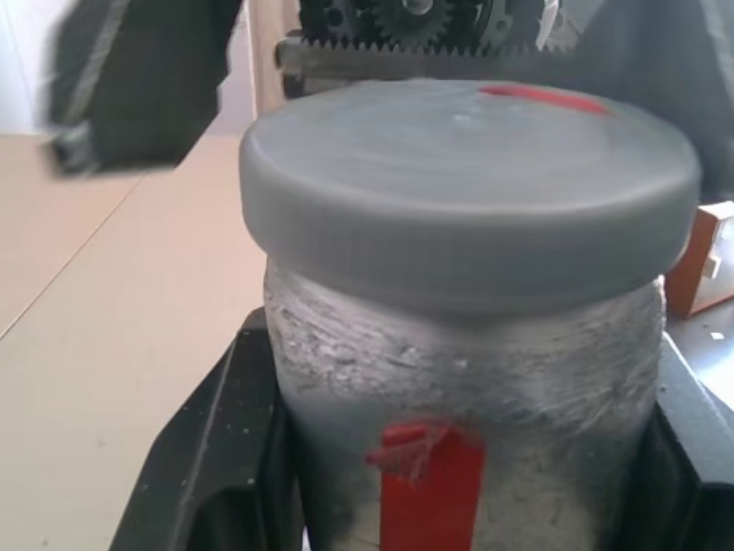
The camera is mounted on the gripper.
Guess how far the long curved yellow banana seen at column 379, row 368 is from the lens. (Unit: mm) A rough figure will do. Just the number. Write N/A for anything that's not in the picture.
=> N/A
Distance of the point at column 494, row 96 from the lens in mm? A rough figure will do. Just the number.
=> 71
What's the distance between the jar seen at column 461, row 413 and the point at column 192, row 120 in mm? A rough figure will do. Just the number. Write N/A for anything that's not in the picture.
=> 64
